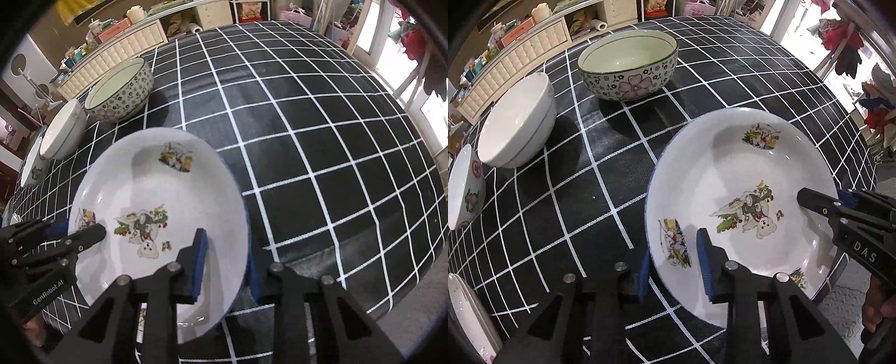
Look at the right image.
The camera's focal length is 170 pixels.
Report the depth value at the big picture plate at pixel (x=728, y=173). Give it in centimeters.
14.0 centimeters.
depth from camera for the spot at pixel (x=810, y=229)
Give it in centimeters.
12.4 centimeters.
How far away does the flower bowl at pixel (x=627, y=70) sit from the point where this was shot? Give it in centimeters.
10.9 centimeters.
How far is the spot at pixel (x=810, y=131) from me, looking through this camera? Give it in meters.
0.176 meters.
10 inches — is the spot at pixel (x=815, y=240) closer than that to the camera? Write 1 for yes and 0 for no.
1
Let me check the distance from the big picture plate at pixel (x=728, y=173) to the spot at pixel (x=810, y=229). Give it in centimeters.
10.2 centimeters.
